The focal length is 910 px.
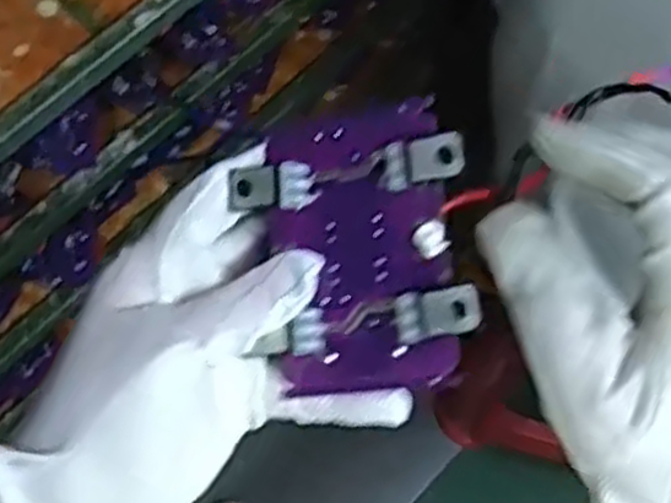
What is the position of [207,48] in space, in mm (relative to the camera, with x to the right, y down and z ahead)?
(-115, -183, 825)

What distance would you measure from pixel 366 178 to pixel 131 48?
0.457m

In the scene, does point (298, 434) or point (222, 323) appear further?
point (298, 434)

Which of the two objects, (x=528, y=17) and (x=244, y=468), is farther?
(x=244, y=468)

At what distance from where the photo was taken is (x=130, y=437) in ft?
0.954

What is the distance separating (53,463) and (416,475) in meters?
1.102

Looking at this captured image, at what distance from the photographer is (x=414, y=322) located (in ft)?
0.992

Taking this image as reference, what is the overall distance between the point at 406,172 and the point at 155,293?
0.095 meters

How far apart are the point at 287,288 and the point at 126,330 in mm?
56

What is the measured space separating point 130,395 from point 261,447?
43.77 inches

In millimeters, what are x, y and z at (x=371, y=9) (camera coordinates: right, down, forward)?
(40, -273, 1025)

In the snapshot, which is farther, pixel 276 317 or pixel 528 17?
pixel 528 17

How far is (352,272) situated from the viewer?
0.321 m

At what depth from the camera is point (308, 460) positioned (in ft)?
4.481

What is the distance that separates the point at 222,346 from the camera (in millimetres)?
304

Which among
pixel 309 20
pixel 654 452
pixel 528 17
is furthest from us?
pixel 309 20

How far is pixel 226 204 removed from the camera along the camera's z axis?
336mm

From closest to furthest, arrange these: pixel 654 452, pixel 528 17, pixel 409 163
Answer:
pixel 654 452, pixel 409 163, pixel 528 17

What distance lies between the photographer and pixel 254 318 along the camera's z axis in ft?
1.020

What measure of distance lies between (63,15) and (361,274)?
513mm

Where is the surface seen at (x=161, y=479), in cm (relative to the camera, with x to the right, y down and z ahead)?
(-5.8, 7.6, 30.5)

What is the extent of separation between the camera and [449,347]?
304 millimetres

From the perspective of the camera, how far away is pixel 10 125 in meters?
0.681
